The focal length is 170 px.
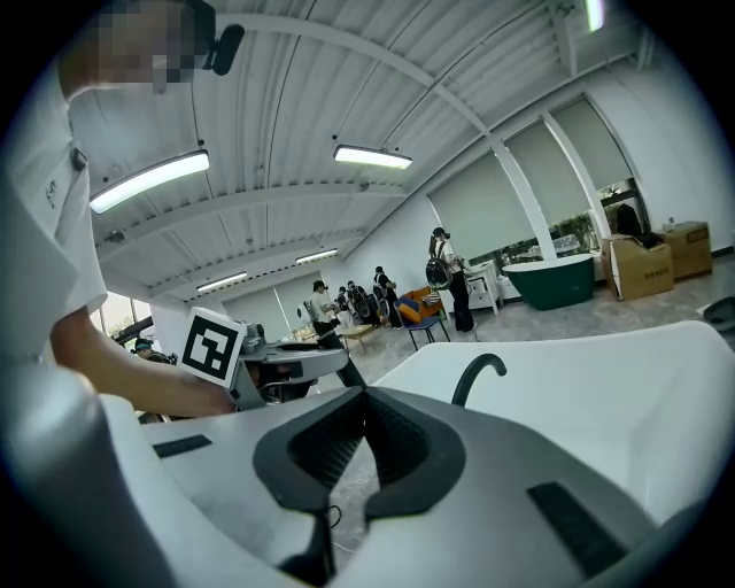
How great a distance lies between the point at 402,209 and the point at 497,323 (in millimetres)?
2979

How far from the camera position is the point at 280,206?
227.5 cm

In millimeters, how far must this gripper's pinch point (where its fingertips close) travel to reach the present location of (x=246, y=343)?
134

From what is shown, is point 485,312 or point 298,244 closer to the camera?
point 485,312

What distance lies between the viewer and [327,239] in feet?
12.887

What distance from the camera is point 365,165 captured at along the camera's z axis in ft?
7.091

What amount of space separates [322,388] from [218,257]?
304.9cm

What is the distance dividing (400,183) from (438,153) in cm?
88.8

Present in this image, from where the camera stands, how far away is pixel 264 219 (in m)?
2.394

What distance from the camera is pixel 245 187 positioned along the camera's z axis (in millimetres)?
1611

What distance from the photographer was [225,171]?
4.107 ft

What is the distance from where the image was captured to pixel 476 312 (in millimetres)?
2740

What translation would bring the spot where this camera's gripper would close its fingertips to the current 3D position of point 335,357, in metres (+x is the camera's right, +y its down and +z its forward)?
(-0.033, 0.020, 0.104)

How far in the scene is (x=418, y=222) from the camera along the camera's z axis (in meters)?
3.437

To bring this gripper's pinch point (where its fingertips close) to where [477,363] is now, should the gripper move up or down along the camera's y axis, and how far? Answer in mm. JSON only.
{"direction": "down", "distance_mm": 54}

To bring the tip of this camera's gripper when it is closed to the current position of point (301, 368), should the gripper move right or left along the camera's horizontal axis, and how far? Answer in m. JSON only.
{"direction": "left", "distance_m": 0.070}

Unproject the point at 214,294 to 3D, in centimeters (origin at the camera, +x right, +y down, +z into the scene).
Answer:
(-395.4, -13.6, 361.0)

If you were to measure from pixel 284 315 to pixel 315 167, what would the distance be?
3.627m

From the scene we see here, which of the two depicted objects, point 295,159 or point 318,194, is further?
point 318,194

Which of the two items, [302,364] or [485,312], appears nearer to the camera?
[302,364]

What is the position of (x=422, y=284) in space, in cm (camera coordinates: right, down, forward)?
(124.4, -35.8, 389.5)

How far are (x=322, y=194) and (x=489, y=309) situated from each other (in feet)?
10.471

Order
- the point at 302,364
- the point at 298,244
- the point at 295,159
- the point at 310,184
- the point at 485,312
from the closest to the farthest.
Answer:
the point at 302,364, the point at 295,159, the point at 310,184, the point at 485,312, the point at 298,244

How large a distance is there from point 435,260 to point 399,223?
208.7cm

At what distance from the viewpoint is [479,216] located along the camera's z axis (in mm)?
2525

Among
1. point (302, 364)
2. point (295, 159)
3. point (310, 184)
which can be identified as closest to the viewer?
point (302, 364)

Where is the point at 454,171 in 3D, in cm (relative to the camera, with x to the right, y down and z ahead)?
(151.0, -225.0, 246.0)
